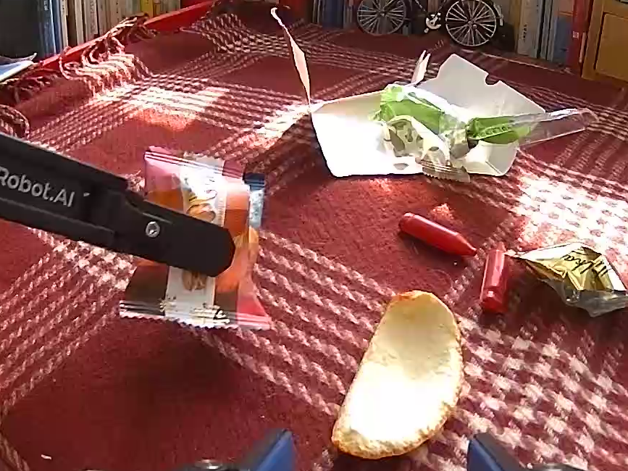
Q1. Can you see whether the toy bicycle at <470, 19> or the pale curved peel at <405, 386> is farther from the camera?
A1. toy bicycle

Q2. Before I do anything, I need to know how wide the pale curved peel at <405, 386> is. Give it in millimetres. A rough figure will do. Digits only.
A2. 37

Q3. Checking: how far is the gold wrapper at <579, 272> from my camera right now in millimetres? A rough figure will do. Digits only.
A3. 224

